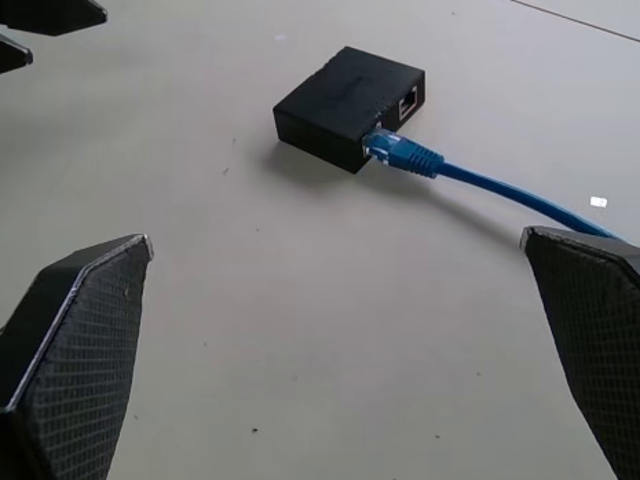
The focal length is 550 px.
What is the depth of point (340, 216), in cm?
22.8
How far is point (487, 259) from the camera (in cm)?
20.1
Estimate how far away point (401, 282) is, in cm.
20.1
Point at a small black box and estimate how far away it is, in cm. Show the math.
Location: (362, 92)
Opposite edges: (304, 150), (393, 62)
Size in pixels = √((393 − 304)² + (150 − 62)²) = 125 px
Real size ≈ 6.0 cm
Depth = focal length × real size ÷ size in pixels = 550 × 6.0 ÷ 125 = 26.4 cm
